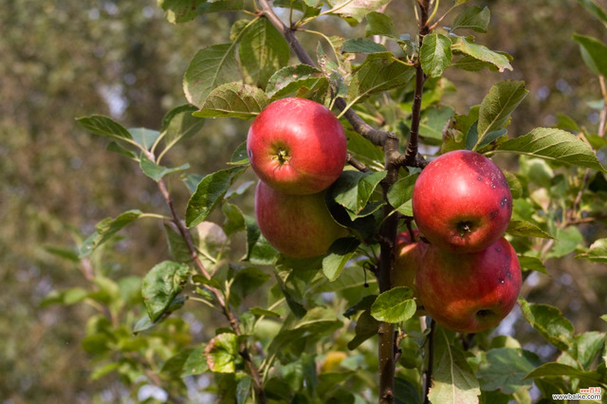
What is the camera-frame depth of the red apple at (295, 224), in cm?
130.8
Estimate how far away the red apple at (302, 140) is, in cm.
126.5
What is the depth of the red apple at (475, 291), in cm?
128.3
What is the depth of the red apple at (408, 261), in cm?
132.8
